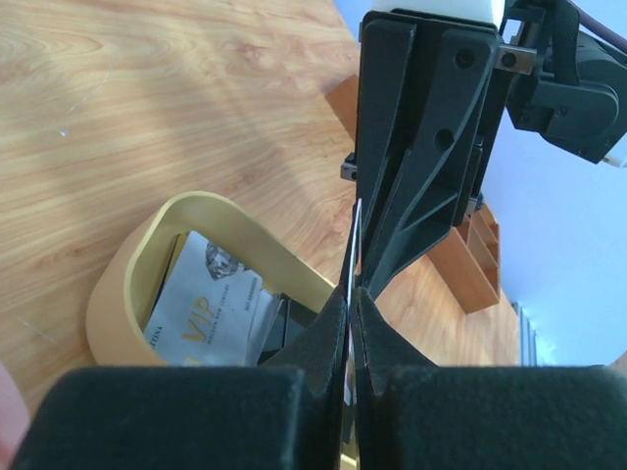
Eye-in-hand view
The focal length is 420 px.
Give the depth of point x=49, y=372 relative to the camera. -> About 7.0in.
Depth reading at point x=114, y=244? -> About 8.8in.
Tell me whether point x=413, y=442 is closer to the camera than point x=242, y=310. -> Yep.
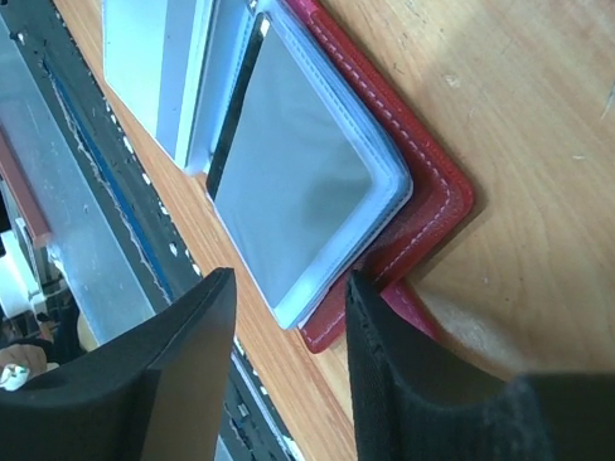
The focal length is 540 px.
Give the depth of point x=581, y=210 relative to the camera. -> About 3.7in.
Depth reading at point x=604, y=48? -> About 3.2in.
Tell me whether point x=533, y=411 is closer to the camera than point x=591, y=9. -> Yep.
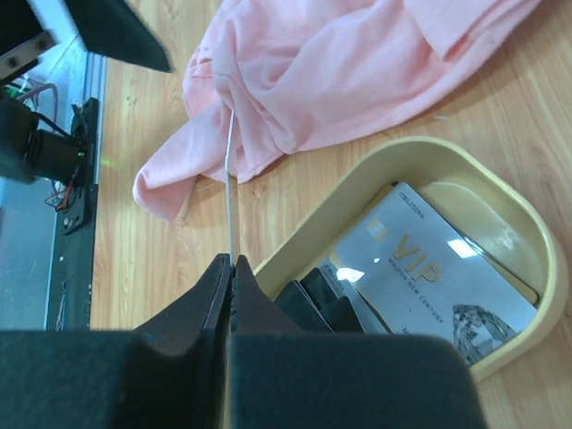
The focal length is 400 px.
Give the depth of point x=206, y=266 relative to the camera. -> About 12.8in.
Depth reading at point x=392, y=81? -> About 9.0in.
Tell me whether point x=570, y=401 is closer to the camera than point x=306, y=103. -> Yep.
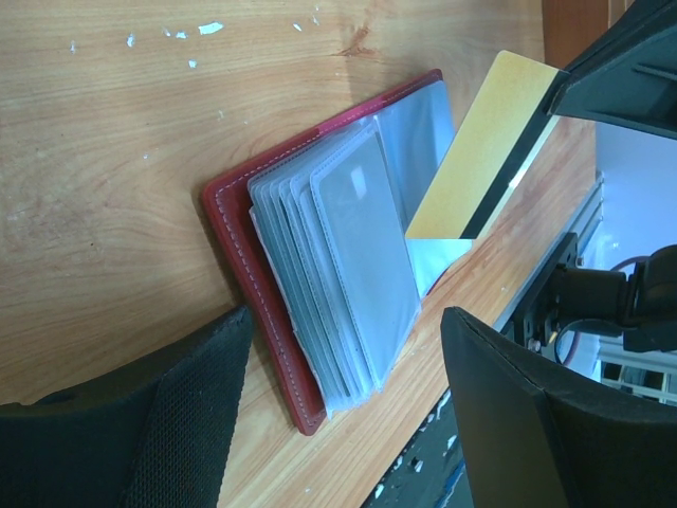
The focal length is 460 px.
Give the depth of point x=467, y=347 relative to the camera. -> About 4.6in.
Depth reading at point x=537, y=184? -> About 15.9in.
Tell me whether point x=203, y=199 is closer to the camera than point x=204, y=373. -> Nope.
